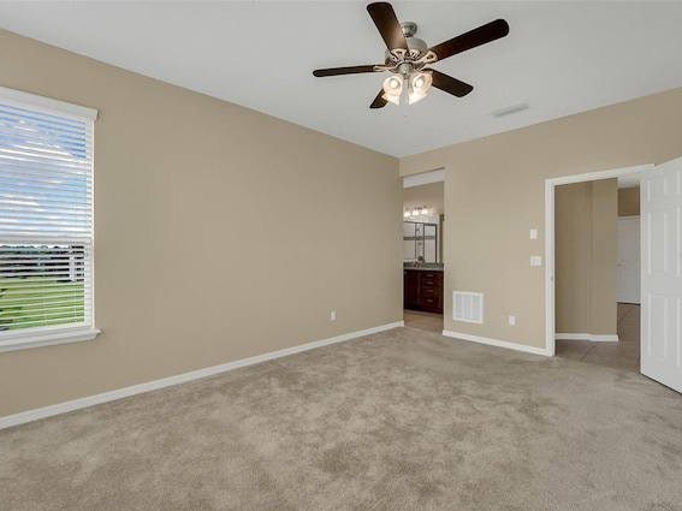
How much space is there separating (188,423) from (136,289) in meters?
1.28

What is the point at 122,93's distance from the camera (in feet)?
9.31

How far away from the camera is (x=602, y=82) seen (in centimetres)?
311

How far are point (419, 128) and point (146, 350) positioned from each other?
12.9 ft

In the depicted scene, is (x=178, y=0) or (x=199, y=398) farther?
(x=199, y=398)

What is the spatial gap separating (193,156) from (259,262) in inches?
51.1

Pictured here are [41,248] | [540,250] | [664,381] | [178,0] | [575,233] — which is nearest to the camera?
[178,0]

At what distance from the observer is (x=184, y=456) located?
2.01 metres

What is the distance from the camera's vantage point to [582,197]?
4809 millimetres

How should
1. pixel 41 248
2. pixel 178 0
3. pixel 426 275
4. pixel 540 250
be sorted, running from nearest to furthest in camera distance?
pixel 178 0 → pixel 41 248 → pixel 540 250 → pixel 426 275

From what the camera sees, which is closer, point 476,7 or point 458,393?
point 476,7

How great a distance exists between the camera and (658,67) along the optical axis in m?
2.88

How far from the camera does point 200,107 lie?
130 inches

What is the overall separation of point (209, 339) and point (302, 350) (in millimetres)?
1222

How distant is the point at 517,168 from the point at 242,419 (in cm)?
426

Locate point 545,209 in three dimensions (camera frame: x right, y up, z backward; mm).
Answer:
(2502, 559, -4056)

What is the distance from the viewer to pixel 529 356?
398 cm

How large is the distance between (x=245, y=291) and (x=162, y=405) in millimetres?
1347

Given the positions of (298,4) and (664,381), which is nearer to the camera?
(298,4)

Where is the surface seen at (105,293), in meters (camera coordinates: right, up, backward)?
(-1.99, -0.33, -2.74)

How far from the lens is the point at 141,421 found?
7.96 ft

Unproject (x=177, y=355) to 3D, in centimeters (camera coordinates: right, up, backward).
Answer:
(-159, -97, -315)

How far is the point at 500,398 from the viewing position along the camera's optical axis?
2825 mm
